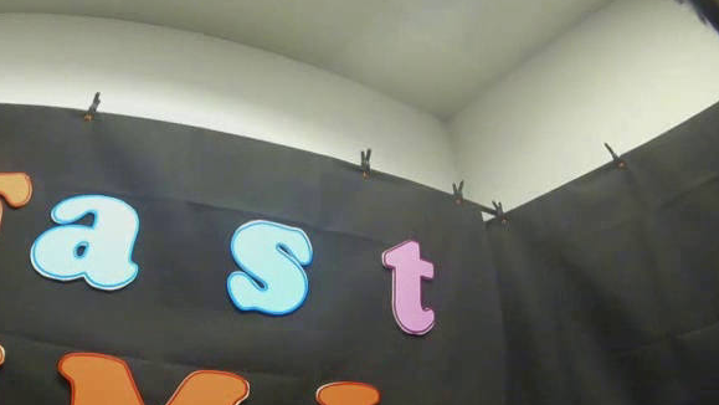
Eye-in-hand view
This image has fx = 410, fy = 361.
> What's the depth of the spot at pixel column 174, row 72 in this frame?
1474 millimetres
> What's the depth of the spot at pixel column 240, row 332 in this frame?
568 millimetres
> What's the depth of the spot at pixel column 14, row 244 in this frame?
439 millimetres
